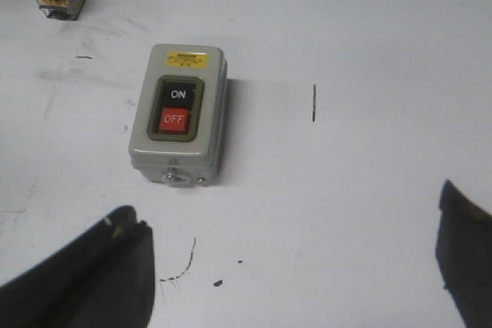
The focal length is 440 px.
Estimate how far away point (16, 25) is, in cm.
40.8
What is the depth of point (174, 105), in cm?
31.0
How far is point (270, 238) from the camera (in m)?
0.320
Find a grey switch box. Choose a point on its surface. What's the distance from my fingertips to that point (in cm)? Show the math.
Where the fingertips would meet: pixel (294, 234), depth ≈ 11.7 cm
Grey switch box: pixel (175, 142), depth ≈ 29.9 cm
Forward = object depth - fingertip depth = 29.9 - 11.7 = 18.2 cm
Right of the fingertips ≈ -7.6 cm
Down from the fingertips ≈ -1.2 cm
Distance = √(forward² + right² + down²) = √(18.2² + (-7.6)² + (-1.2)²) = 19.8 cm
